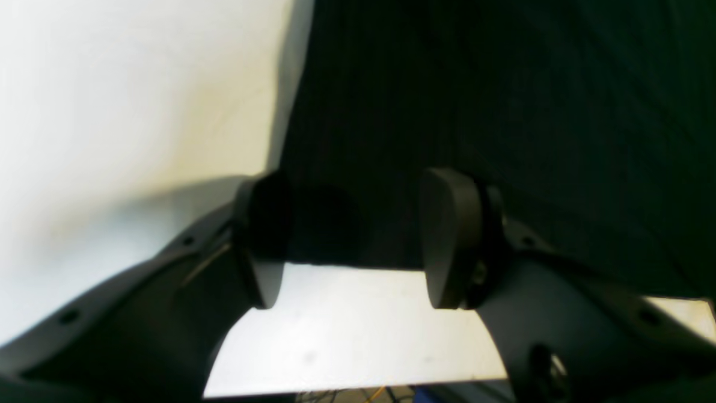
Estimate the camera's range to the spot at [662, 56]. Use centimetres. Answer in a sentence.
In camera coordinates, the spot at [662, 56] has a depth of 24.2 centimetres.

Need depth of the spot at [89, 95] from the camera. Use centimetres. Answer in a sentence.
The spot at [89, 95] appears at a camera distance of 9.7 centimetres.

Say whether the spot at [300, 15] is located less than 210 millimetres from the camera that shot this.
yep

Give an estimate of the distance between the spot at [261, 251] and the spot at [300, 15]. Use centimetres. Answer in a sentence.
The Euclidean distance from the spot at [261, 251] to the spot at [300, 15] measures 9.0 centimetres.

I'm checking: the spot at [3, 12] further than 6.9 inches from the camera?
nope

